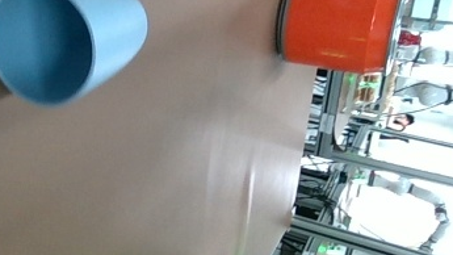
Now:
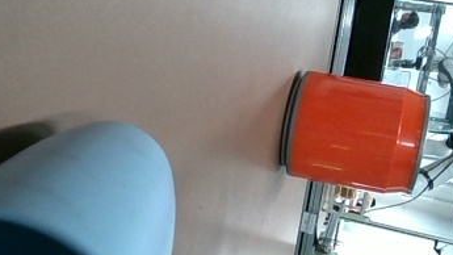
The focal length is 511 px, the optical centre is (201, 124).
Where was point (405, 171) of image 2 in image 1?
[379, 54]
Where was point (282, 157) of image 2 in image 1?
[278, 45]
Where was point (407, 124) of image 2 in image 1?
[380, 12]
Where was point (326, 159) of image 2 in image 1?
[314, 45]
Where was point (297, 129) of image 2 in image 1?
[289, 19]
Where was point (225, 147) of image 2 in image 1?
[212, 22]
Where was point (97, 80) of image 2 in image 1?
out of view
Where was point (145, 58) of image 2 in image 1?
out of view
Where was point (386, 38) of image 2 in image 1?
out of view
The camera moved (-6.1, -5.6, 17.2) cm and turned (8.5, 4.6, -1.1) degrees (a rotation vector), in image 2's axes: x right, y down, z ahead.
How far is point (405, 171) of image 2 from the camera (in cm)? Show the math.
In image 1: (379, 54)
Lens distortion: small
Corrected for the turn = (379, 54) rotated by (-8.5, -4.6, 1.1) degrees = (333, 134)
Disparity in x = 333 - 405 = -72 px
Pixels from centre = 333 - 201 = 132 px
Depth = (focal length * move right - pixels from centre * move ahead) / disparity = (511 * (-6.1) - 132 * 17.2) / (-72) = (-3117.1 - 2270.4) / (-72) = -5387.5 / (-72) = 74.8 cm
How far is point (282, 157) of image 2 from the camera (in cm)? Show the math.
In image 1: (278, 45)
Lens distortion: small
Corrected for the turn = (278, 45) rotated by (-8.5, -4.6, 1.1) degrees = (236, 123)
Disparity in x = 236 - 282 = -46 px
Pixels from centre = 236 - 201 = 35 px
Depth = (focal length * move right - pixels from centre * move ahead) / disparity = (511 * (-6.1) - 35 * 17.2) / (-46) = (-3117.1 - 602) / (-46) = -3719.1 / (-46) = 80.8 cm
